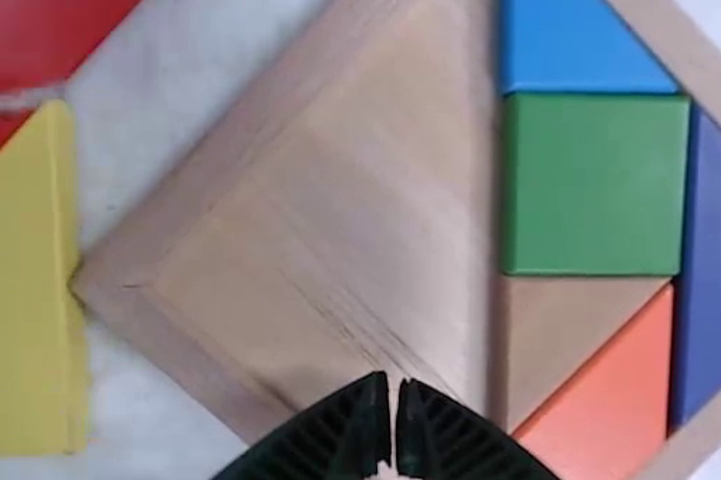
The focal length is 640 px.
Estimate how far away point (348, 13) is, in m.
0.124
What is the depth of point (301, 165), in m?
0.128
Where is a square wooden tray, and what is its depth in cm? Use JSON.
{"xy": [164, 324], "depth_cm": 12.9}
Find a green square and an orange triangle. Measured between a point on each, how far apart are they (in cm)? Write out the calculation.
Green square: at (595, 182), depth ≈ 12.5 cm
Orange triangle: at (602, 415), depth ≈ 13.2 cm
Offset across the image ≈ 4.7 cm
Depth offset = 13.2 - 12.5 = 0.7 cm
Straight-line distance = √(offset across the image² + depth offset²) = √(4.7² + 0.7²) = 4.8 cm
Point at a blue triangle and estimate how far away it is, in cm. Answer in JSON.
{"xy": [567, 27], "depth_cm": 12.2}
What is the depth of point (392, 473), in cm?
13.8
